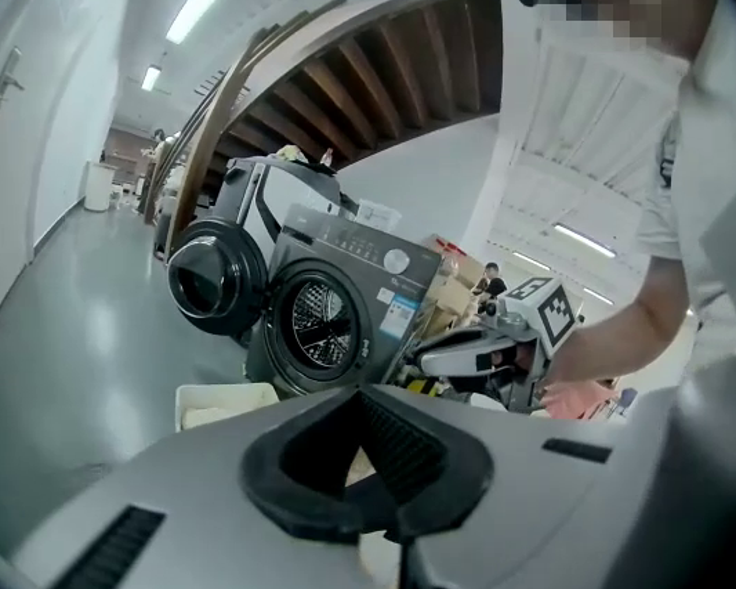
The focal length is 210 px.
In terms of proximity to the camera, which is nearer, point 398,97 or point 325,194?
point 325,194

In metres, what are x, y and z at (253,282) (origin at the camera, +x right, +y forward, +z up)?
(-0.427, 0.710, 0.039)

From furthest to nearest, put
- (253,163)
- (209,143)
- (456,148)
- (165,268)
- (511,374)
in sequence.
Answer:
1. (456,148)
2. (165,268)
3. (209,143)
4. (253,163)
5. (511,374)

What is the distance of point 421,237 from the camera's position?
6.412 feet

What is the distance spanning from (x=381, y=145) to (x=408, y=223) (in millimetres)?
930

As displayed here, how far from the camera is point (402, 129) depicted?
1.772 metres

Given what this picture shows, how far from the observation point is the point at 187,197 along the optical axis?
4.204 feet

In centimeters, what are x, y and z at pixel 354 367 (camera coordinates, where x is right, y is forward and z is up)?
(-4.1, 63.2, -22.6)

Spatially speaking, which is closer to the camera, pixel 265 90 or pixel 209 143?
pixel 265 90

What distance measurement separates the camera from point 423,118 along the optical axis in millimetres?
1576

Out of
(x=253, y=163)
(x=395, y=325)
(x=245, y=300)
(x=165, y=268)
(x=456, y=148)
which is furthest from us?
(x=456, y=148)

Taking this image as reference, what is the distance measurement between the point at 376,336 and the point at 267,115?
192.6 cm

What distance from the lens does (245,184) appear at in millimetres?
942

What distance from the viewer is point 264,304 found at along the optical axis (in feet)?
2.503

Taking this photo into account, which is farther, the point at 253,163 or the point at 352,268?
the point at 253,163

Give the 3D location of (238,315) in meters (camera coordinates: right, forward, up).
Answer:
(-0.512, 0.739, -0.093)

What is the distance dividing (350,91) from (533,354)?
204.9cm

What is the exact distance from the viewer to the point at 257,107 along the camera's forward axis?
3.754 feet

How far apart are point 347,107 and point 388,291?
1763 millimetres

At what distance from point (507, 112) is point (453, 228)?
1199 mm

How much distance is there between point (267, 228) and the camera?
36.94 inches

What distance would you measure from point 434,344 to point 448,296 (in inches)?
32.91

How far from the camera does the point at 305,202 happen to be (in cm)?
95.9
